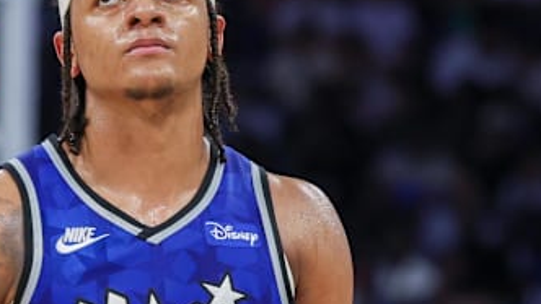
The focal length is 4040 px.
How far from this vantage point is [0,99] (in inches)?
746

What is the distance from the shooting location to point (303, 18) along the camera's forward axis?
30.2 metres

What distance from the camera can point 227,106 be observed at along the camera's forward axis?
27.7 ft

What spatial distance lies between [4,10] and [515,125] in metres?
10.0

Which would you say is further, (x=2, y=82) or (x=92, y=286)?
(x=2, y=82)

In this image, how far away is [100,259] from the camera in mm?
7629

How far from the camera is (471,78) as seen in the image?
29302 millimetres

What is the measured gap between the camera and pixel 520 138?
2854 cm

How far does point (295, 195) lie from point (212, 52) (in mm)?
398

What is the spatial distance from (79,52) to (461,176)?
798 inches

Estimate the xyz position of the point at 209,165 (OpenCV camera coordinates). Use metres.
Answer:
(-0.12, 0.03, 8.09)

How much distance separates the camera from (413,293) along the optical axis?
87.5ft

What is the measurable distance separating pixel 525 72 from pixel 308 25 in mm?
1790

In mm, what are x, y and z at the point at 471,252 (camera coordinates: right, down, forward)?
(1363, 684, 27362)

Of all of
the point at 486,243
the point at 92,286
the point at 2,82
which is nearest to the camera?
the point at 92,286

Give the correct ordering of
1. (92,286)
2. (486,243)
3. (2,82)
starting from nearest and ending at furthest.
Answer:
(92,286), (2,82), (486,243)

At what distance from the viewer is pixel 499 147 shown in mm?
28267

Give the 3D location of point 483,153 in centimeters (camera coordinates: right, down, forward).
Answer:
(149, 1, 2836)

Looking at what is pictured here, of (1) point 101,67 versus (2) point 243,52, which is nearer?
(1) point 101,67

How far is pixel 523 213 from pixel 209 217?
20153mm

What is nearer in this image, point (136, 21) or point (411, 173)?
point (136, 21)

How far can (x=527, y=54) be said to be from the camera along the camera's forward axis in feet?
96.8

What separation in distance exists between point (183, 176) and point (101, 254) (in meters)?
0.37
